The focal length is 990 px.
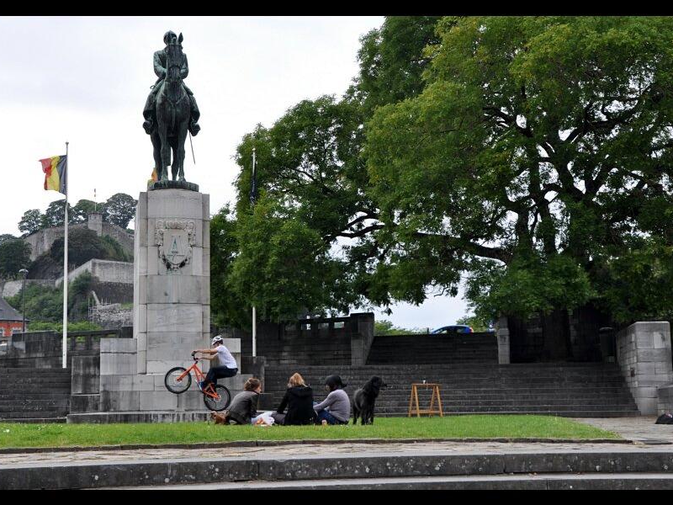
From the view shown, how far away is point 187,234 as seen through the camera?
21.8 meters

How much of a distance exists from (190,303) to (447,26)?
15575 mm

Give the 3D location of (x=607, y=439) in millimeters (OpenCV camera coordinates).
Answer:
(3438, 2373, 12680)

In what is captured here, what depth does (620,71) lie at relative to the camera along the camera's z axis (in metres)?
27.6

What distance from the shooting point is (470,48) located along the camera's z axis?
30.2 m

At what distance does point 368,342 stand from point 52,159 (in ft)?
46.3

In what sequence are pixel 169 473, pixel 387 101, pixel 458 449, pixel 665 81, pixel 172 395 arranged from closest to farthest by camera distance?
1. pixel 169 473
2. pixel 458 449
3. pixel 172 395
4. pixel 665 81
5. pixel 387 101

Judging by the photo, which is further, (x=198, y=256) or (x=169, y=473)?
(x=198, y=256)

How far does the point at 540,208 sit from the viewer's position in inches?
1218

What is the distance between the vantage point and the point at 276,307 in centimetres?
3487

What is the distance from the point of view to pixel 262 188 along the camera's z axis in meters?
38.0

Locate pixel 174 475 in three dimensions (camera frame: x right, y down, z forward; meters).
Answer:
(-1.47, 2.02, 9.02)

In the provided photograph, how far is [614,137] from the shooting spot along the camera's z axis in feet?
95.2

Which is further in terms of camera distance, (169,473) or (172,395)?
(172,395)

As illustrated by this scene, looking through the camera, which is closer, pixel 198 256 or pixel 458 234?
pixel 198 256

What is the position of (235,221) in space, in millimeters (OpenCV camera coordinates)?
(-3980, -1215, 39304)

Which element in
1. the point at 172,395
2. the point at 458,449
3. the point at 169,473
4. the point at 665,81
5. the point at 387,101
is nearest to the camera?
the point at 169,473

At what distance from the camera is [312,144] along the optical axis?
129ft

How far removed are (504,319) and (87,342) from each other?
53.3 ft

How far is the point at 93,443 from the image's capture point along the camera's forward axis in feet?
38.7

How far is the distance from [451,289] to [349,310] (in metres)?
6.71

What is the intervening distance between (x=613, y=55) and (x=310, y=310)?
14.6 m

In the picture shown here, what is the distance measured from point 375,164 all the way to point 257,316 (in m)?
9.49
